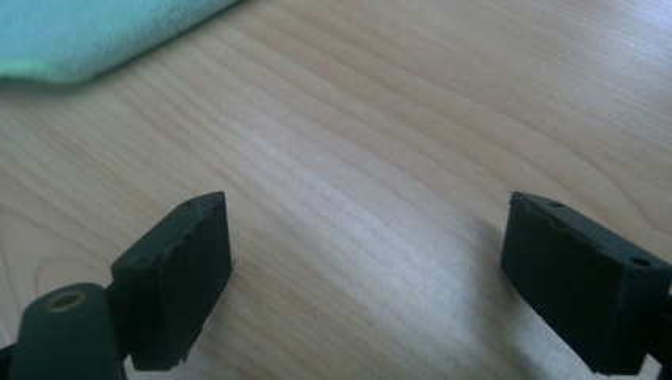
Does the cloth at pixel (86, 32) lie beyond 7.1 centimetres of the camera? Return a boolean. true
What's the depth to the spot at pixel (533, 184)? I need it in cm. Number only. 11.2
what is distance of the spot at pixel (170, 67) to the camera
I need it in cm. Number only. 14.1
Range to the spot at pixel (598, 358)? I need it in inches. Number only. 2.4
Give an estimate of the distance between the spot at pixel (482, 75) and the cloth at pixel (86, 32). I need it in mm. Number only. 160
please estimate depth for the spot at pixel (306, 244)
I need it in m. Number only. 0.107
